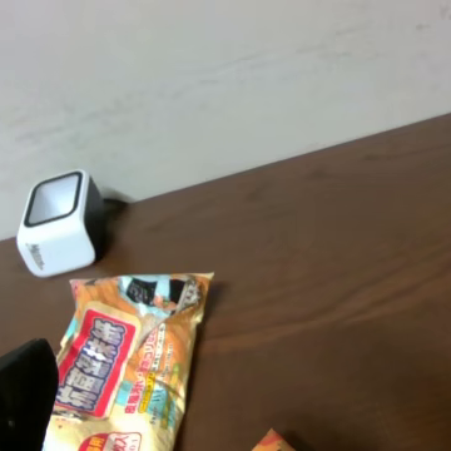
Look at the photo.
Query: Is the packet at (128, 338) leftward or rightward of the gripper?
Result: Left!
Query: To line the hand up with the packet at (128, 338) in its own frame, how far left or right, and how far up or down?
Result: The gripper should go 0.096 m to the left and 0.139 m down.
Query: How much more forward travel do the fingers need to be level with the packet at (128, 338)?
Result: 0.175 m ahead.
